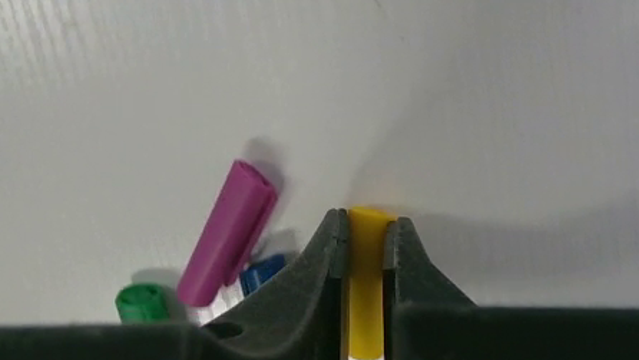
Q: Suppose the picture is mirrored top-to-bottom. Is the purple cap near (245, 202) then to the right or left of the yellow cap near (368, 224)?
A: left
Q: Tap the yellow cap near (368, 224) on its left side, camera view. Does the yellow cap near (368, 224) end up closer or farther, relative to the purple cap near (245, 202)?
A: farther
